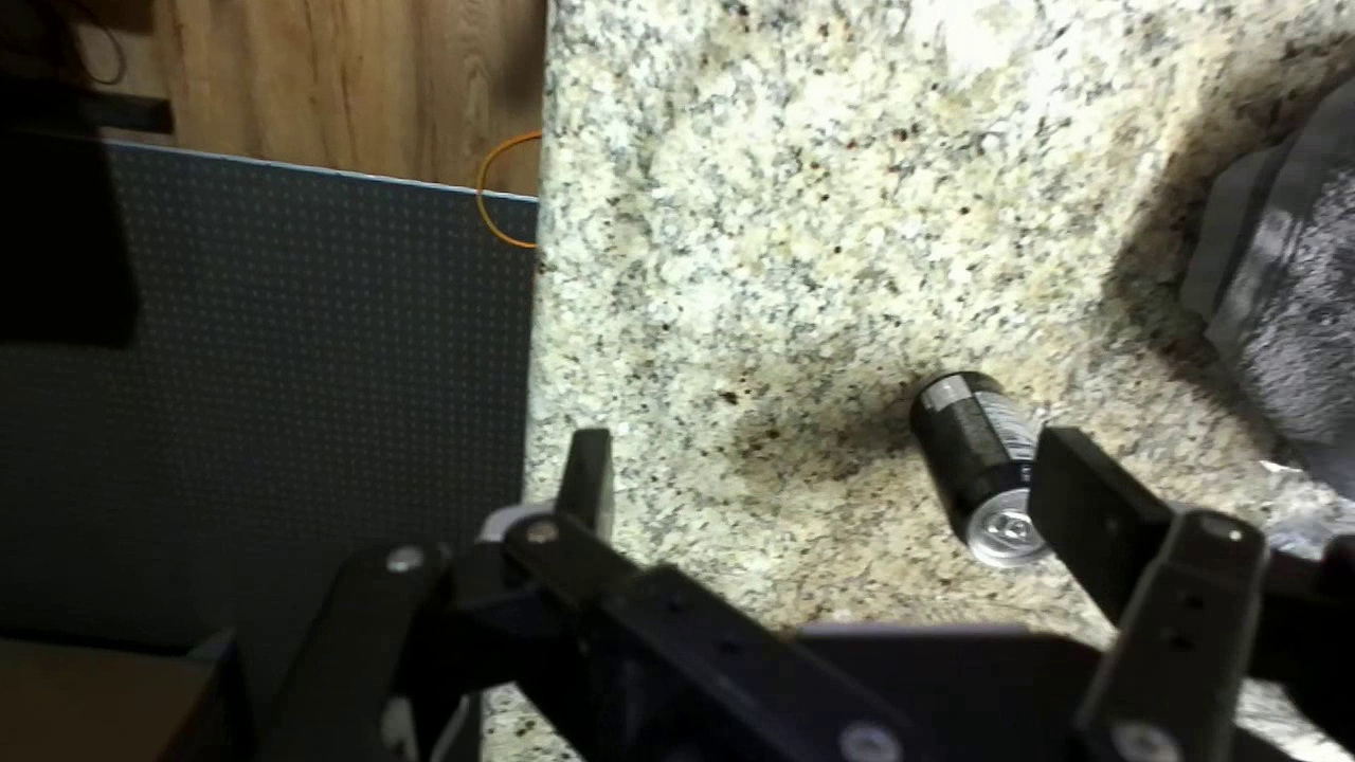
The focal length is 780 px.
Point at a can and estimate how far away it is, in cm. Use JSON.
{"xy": [971, 427], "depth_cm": 44.2}
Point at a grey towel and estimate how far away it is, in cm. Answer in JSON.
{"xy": [1267, 287], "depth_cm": 41.8}
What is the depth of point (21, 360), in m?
1.421
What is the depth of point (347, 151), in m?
1.216
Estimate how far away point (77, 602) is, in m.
1.729
